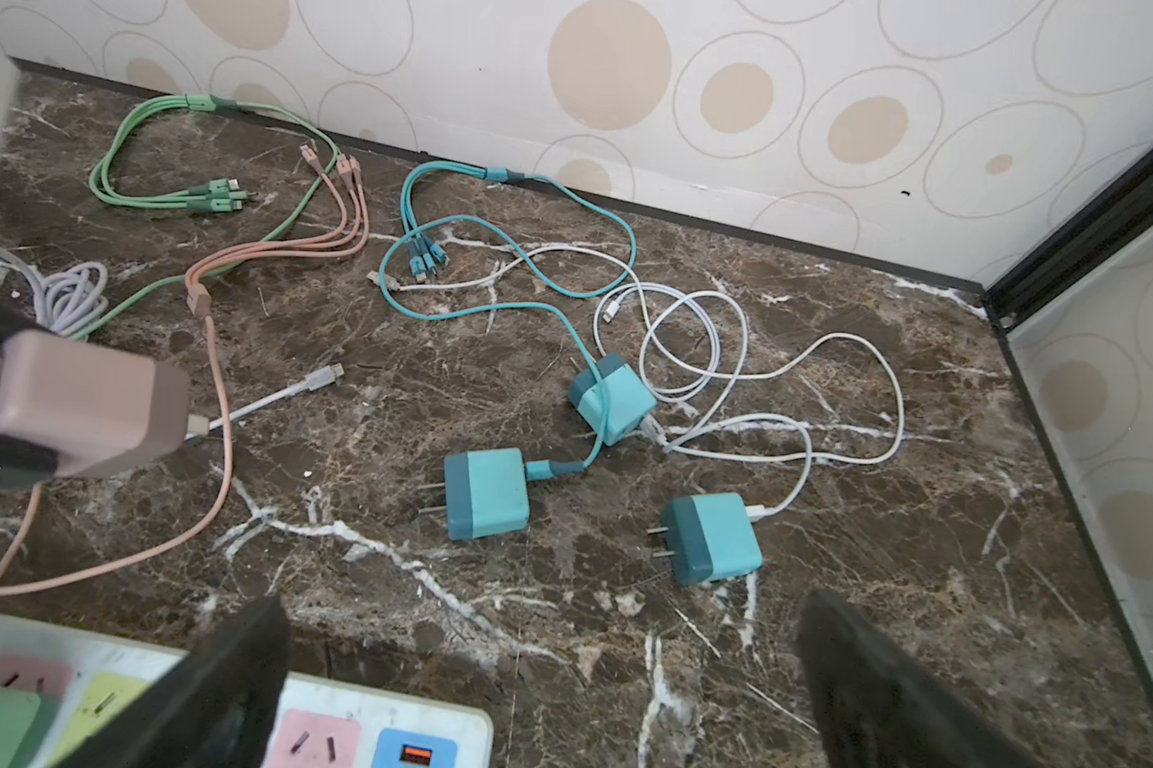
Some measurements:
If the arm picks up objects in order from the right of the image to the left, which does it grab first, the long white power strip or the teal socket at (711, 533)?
the teal socket
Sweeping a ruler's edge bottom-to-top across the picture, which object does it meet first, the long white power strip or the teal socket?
the long white power strip
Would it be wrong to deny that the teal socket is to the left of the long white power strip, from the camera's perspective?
no
